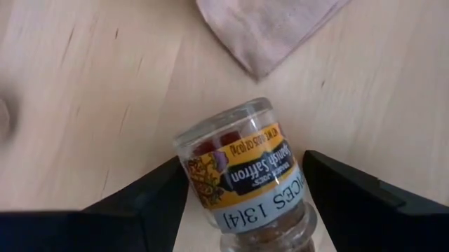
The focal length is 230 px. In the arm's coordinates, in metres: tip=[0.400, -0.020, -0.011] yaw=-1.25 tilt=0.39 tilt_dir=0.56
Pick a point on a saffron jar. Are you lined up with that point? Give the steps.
Saffron jar: at (244, 168)
Going straight down, the gripper lands at: (246, 164)
Error right in the image ≈ -0.001 m
Error up in the image ≈ 0.004 m
Image right, in the arm's axes = (cos(yaw), sin(yaw)) = (cos(-1.25), sin(-1.25)) = (0.315, -0.949)
Image up, in the arm's axes = (-sin(yaw), cos(yaw)) = (0.949, 0.315)
Move = error right × image right + error up × image up = -0.001 × (0.315, -0.949) + 0.004 × (0.949, 0.315) = (0.003, 0.002) m
Target = tip + move = (0.400, -0.020) + (0.003, 0.002) = (0.403, -0.018) m
Distance to move = √(0.003² + 0.002²) = 0.004 m
Lined up (within 0.02 m)? 0.004 < 0.02, so yes
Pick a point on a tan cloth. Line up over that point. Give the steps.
Tan cloth: at (266, 25)
Going straight down, the gripper lands at: (246, 164)
Error right in the image ≈ 0.008 m
Error up in the image ≈ 0.060 m
Image right, in the arm's axes = (cos(yaw), sin(yaw)) = (cos(-1.25), sin(-1.25)) = (0.315, -0.949)
Image up, in the arm's axes = (-sin(yaw), cos(yaw)) = (0.949, 0.315)
Move = error right × image right + error up × image up = 0.008 × (0.315, -0.949) + 0.060 × (0.949, 0.315) = (0.059, 0.011) m
Target = tip + move = (0.400, -0.020) + (0.059, 0.011) = (0.459, -0.009) m
Distance to move = √(0.059² + 0.011²) = 0.060 m
Lined up already (within 0.02 m)? 0.060 ≥ 0.02, so no
